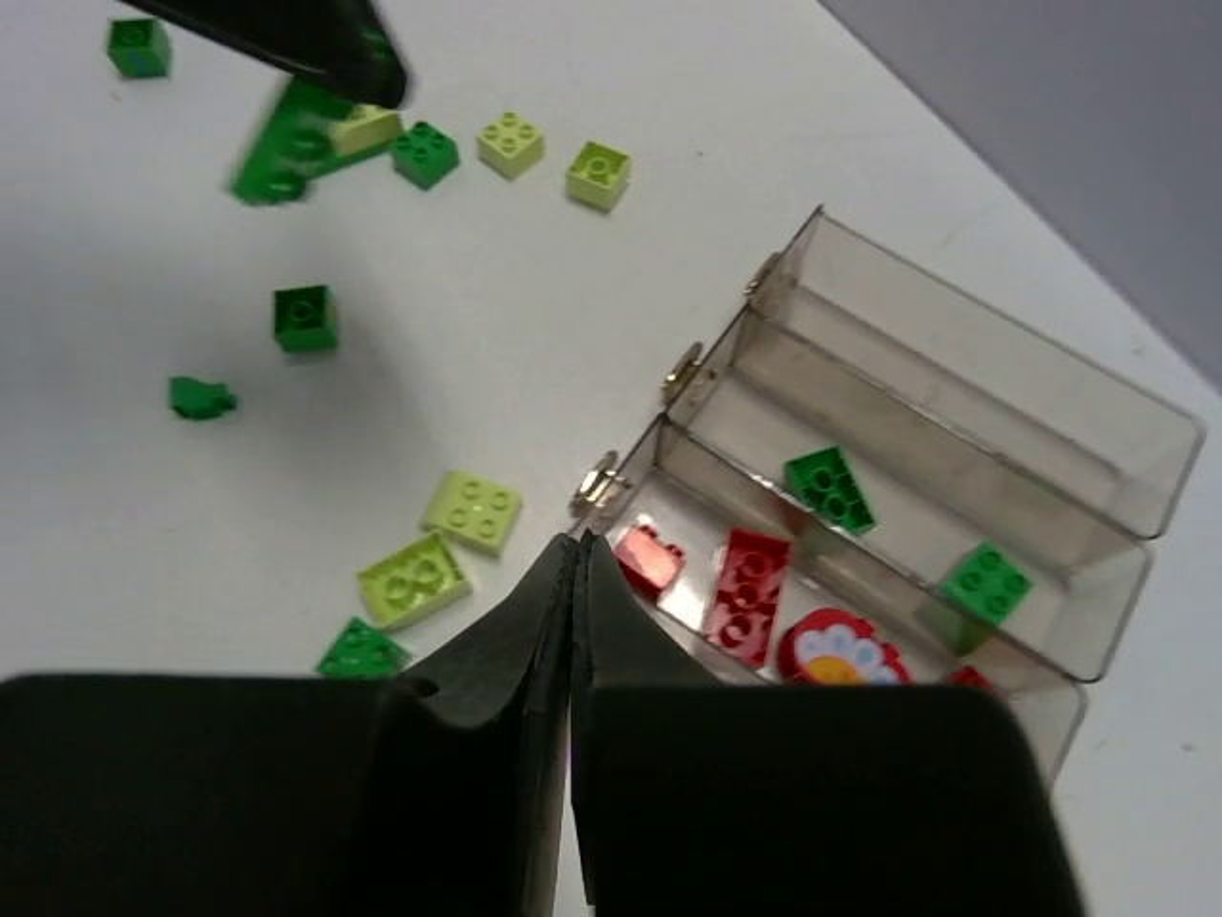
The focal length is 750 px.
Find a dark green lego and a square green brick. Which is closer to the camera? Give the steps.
Dark green lego: at (426, 153), depth: about 47.5 cm
Square green brick: at (472, 507), depth: about 38.6 cm
Depths: 38.6 < 47.5
Closer: square green brick
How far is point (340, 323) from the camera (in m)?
0.450
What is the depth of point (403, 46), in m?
0.542
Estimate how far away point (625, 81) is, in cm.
53.2
